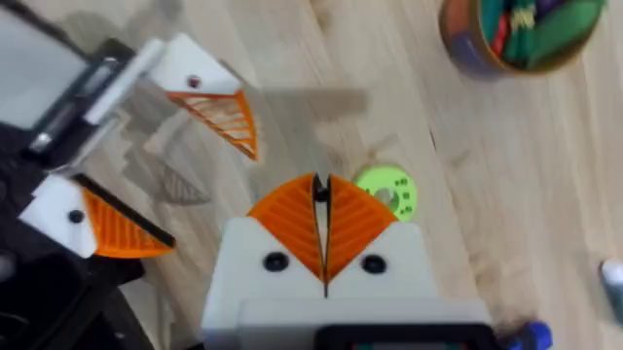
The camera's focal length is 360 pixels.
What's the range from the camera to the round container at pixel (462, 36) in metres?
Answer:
0.389
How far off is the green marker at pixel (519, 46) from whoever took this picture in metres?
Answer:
0.381
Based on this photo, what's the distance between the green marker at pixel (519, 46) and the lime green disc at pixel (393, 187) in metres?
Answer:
0.209
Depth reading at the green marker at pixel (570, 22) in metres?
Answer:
0.366
